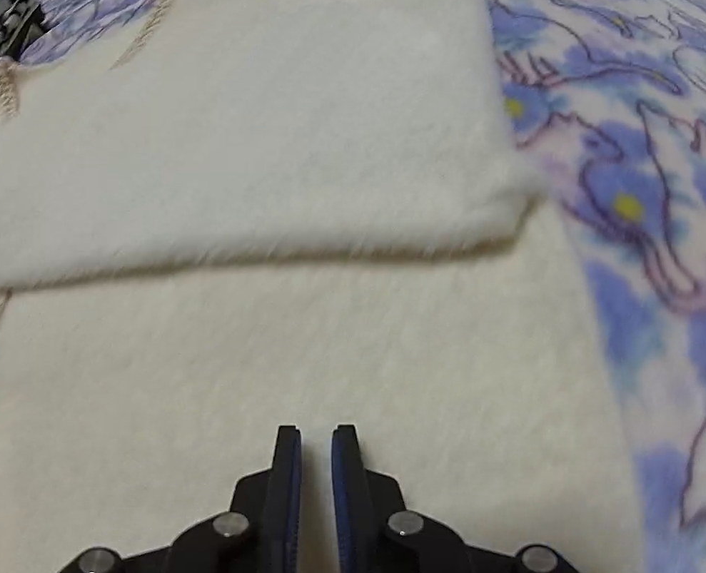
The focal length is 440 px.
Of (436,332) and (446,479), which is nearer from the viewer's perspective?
(446,479)

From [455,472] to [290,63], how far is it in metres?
0.205

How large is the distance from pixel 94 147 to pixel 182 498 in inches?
7.95

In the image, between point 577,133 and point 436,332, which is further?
point 577,133

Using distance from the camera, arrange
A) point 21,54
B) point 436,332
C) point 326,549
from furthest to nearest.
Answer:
point 21,54
point 436,332
point 326,549

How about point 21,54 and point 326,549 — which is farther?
point 21,54

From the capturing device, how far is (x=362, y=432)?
12.1cm

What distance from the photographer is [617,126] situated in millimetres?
175

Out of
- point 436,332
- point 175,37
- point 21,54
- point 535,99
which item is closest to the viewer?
point 436,332

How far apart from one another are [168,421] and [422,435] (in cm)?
8.2

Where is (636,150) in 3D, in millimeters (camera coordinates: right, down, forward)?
(134, -66, 168)

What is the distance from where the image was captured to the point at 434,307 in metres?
0.137

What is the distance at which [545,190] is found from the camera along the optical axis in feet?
0.490

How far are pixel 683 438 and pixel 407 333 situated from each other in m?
0.106

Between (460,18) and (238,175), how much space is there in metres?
0.150

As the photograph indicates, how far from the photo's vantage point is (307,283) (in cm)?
14.7

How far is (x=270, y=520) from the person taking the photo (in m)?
0.078

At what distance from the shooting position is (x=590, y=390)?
11.8cm

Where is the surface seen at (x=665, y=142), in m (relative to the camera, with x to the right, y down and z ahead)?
(0.156, -0.074, 0.168)

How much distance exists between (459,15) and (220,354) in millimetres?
213

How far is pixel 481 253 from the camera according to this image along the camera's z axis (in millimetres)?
145

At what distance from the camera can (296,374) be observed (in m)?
0.133

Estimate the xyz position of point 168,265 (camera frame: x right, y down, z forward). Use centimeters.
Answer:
(-7.2, -0.9, 16.1)
